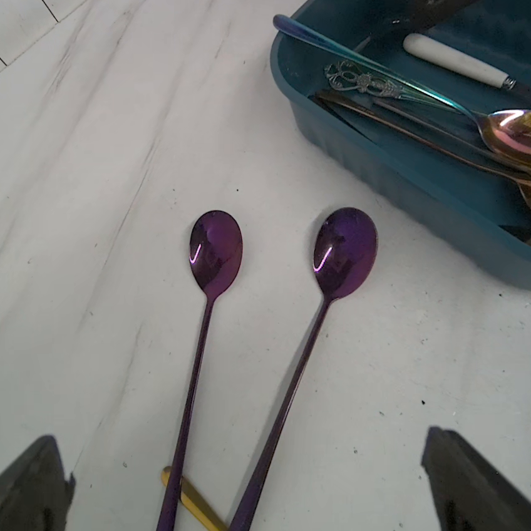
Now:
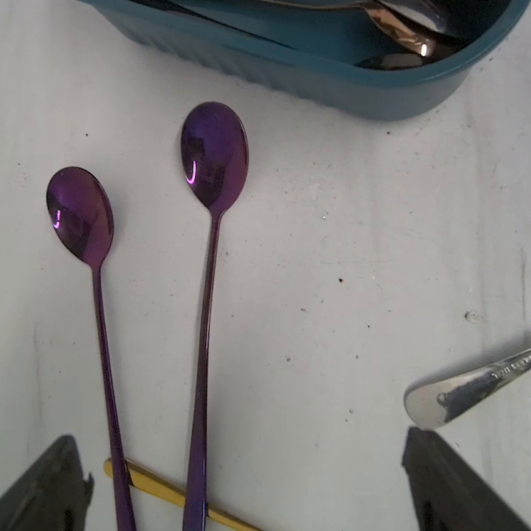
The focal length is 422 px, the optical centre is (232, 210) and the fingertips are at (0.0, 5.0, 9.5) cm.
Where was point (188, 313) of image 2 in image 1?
[277, 371]
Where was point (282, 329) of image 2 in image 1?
[358, 422]
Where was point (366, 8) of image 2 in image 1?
[519, 181]
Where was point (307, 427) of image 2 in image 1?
[356, 520]
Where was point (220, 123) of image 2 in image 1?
[360, 229]
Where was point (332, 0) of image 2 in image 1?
[490, 164]
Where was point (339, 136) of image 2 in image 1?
[455, 280]
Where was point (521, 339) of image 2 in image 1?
out of view
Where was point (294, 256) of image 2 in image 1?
[387, 363]
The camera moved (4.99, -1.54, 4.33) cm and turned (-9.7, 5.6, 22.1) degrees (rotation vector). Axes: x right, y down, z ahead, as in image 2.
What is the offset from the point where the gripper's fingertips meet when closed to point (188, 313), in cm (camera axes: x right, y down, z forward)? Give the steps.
Same point in image 1: (277, 371)
Lens distortion: small
Without the rotation = (277, 371) rotated by (9.7, -5.6, -22.1) degrees = (276, 275)
Disparity in x = 276 - 188 = 88 px
Pixels from centre = 276 - 232 = 44 px
Depth = (focal length * move right - pixels from centre * move ahead) / disparity = (422 * 4.99 - 44 * 4.33) / 88 = (2105.78 - 190.52) / 88 = 1915.26 / 88 = 21.8 cm
Right of the camera ~ -2.3 cm
Down from the camera ~ 5.0 cm
From the fingertips = (right, down, depth) - fingertips = (-2.3, 5.0, 21.8) - (0.0, 5.0, 9.5) = (-2.3, 0.0, 12.3) cm
If I closed now, would that point be between the fingertips? no
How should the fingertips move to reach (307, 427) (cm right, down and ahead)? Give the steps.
Same point in image 1: (356, 520)
Lens distortion: small, but non-square pixels can throw off triangulation
Depth by eye ~ 20.0 cm
Right of the camera ~ 3.6 cm
Down from the camera ~ 9.7 cm
From the fingertips = (right, down, depth) - fingertips = (3.6, 9.7, 20.0) - (0.0, 5.0, 9.5) = (3.6, 4.7, 10.5) cm
If I closed now, would that point be between the fingertips? no
